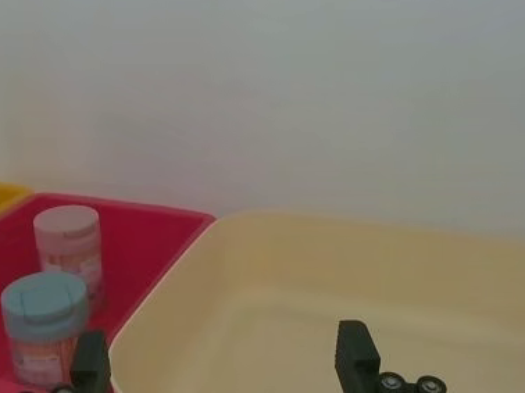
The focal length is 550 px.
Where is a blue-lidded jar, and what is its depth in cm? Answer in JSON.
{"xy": [45, 306], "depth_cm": 30.5}
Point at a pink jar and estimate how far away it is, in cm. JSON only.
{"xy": [67, 229], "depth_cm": 39.8}
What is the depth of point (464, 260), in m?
0.410
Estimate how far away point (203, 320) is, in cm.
41.1
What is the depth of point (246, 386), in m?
0.369
